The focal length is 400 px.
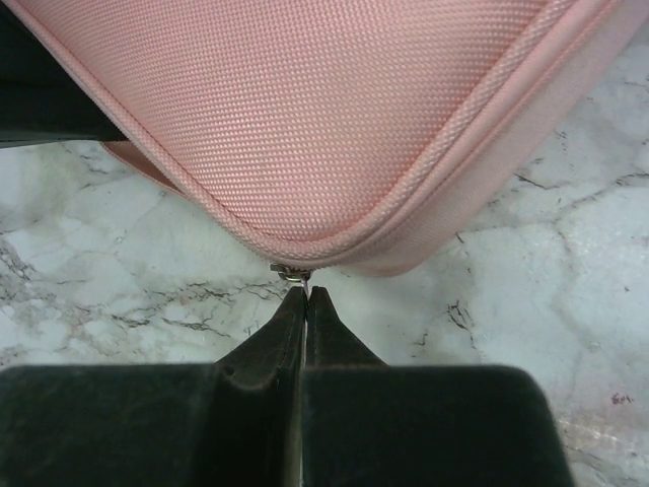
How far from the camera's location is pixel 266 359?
0.274ft

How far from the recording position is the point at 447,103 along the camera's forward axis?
9.9 cm

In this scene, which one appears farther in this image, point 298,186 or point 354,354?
point 298,186

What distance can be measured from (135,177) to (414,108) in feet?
0.705

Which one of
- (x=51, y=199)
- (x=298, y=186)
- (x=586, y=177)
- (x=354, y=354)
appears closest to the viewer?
(x=354, y=354)

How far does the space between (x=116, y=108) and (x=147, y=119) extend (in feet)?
0.051

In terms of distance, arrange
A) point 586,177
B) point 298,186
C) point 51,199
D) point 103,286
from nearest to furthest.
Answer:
point 298,186
point 586,177
point 103,286
point 51,199

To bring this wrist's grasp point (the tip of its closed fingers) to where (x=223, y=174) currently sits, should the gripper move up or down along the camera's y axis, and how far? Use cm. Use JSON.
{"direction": "up", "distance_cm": 4.0}

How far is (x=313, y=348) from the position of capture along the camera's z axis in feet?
0.296

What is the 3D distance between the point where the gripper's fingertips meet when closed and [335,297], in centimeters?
5.6

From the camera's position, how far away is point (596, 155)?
170 mm

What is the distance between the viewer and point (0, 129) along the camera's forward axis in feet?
0.532

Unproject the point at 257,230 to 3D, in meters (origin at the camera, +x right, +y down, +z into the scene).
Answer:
(-0.020, -0.004, 0.112)

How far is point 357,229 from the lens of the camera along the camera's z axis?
0.333ft

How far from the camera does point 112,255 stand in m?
0.257

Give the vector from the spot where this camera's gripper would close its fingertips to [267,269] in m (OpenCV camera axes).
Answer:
(-0.027, -0.007, 0.069)

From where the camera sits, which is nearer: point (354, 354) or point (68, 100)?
point (354, 354)

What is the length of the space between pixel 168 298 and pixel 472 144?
0.201 meters

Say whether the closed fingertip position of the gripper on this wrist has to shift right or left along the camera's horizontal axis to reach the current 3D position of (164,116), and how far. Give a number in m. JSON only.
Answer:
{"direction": "left", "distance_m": 0.043}

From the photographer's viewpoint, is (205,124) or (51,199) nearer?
(205,124)

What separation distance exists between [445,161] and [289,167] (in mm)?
40

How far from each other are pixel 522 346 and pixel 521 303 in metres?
0.018

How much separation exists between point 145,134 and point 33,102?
91 millimetres

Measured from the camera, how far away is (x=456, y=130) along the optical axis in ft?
0.316

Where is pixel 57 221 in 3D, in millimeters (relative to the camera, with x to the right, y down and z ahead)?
(-190, -17, 277)

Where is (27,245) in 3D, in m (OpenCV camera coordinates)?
(-0.217, 0.000, 0.285)

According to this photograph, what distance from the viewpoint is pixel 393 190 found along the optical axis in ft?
0.326
